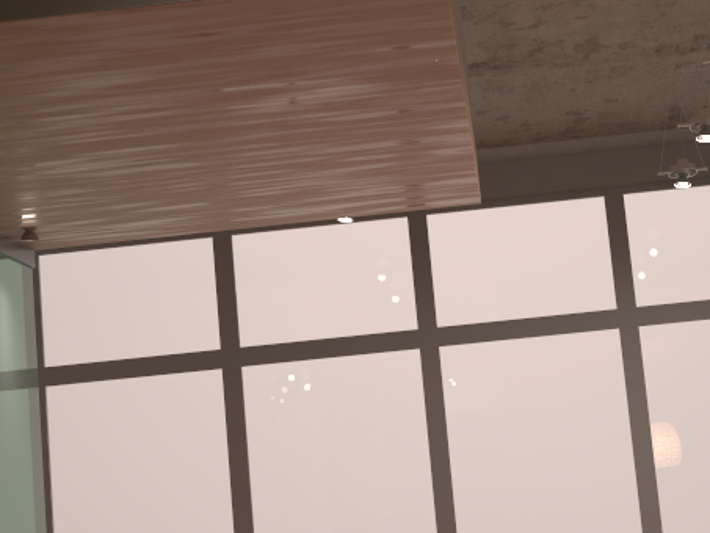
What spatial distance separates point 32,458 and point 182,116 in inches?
67.8

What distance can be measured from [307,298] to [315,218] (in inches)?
91.9

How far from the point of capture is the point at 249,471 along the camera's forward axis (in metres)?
7.05

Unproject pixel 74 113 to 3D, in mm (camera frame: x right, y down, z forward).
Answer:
(-680, -371, 3451)

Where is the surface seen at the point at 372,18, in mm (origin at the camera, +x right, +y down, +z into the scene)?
(39, -524, 2945)

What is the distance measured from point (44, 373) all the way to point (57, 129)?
12.8 ft

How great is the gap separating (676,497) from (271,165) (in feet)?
11.7

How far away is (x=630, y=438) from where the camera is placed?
269 inches

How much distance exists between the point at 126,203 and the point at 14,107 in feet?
3.47

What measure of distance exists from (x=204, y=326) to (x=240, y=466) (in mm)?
743

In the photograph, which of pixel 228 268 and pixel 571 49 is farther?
pixel 228 268

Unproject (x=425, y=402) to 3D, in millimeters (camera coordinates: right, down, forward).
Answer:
(358, 688, 6992)

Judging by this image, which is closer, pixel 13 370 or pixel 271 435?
pixel 13 370

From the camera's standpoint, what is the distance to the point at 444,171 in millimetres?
4329

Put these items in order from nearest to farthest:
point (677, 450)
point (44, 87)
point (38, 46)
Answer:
point (38, 46)
point (44, 87)
point (677, 450)

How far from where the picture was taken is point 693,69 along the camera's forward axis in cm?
610

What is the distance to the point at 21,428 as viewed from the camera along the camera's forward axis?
15.4 feet

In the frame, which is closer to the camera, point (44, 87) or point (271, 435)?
point (44, 87)

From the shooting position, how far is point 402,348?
23.1 feet

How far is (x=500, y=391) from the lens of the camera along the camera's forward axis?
6.96 metres

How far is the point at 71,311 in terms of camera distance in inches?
288

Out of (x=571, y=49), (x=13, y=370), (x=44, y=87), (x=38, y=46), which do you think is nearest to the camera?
(x=38, y=46)

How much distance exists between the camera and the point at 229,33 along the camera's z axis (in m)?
2.98
